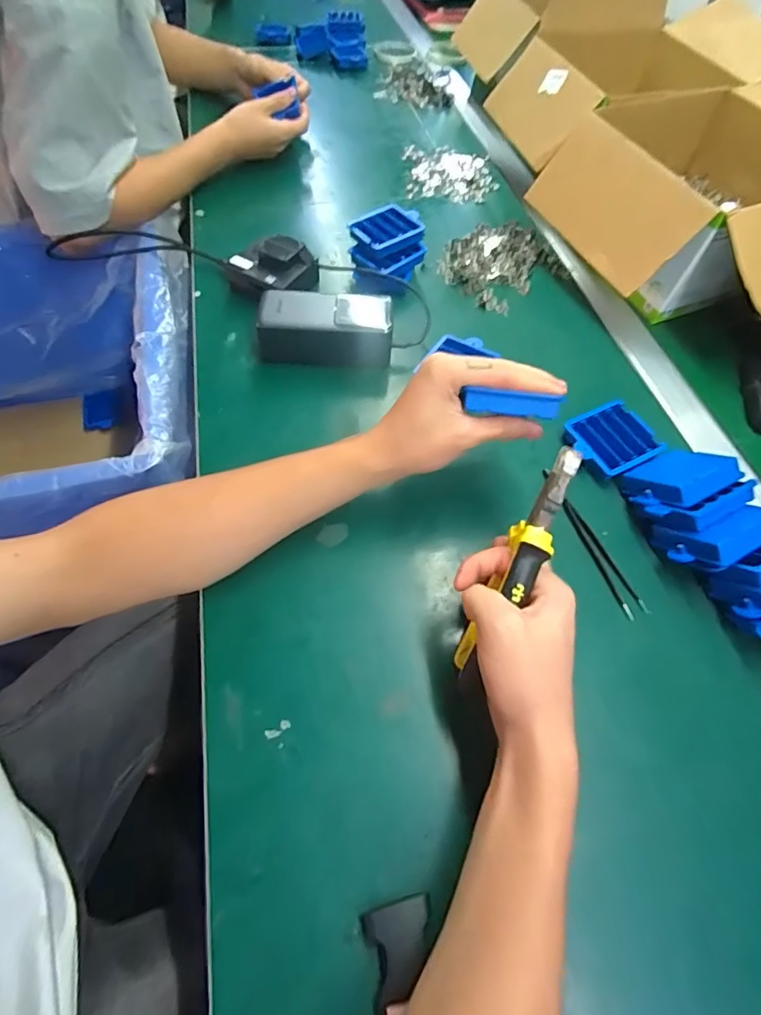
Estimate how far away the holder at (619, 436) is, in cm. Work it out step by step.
Edge pixels: (562, 433), (664, 449)
True span across the view ≈ 9.4 cm
Span in the image = sqrt((664 - 562)^2 + (449 - 433)^2) = 103 px
Focal length ≈ 510 px
Distance = focal length * true span / span in the image = 510 * 9.4 / 103 = 46.5 cm
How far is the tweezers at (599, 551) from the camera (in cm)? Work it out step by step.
Edge pixels: (566, 498), (642, 611)
True span across the view ≈ 10.9 cm
Span in the image = sqrt((642 - 566)^2 + (611 - 498)^2) = 136 px
Distance = focal length * true span / span in the image = 510 * 10.9 / 136 = 40.9 cm
